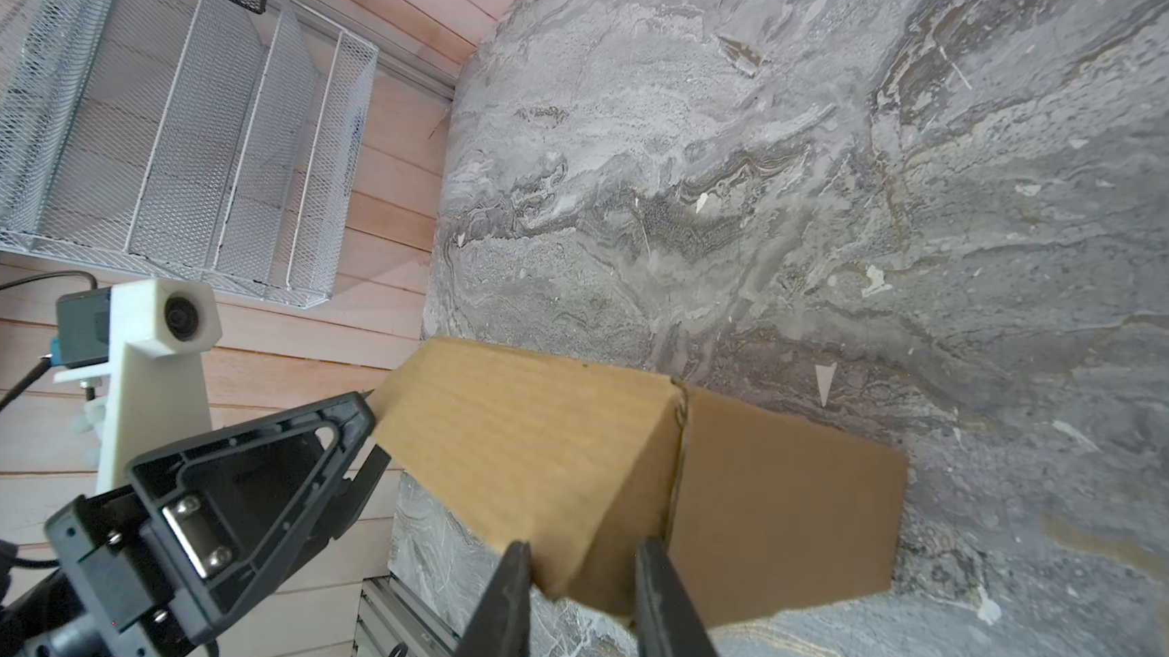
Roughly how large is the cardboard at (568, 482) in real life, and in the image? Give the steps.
Physical span ≈ 19.9 cm
Edges: (385, 448), (895, 544)
Span in the image = √((895 − 385)² + (544 − 448)²) = 519 px
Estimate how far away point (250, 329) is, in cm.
60.2
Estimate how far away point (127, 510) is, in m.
0.170
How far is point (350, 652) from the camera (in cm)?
63.6
